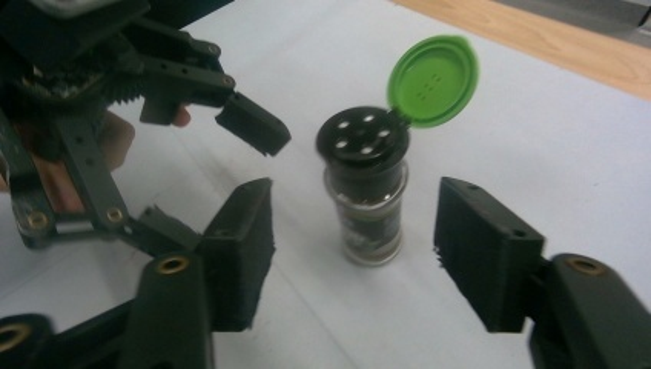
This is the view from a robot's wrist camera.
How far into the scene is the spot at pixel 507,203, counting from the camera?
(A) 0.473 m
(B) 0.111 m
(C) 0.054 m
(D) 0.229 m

D

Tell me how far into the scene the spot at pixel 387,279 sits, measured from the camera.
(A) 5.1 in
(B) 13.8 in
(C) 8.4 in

C

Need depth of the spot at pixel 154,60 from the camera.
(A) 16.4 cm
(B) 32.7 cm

A

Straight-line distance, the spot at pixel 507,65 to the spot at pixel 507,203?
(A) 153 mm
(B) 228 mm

A

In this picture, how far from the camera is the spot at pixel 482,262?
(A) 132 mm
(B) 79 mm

B

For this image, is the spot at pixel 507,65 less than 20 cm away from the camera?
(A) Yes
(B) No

B

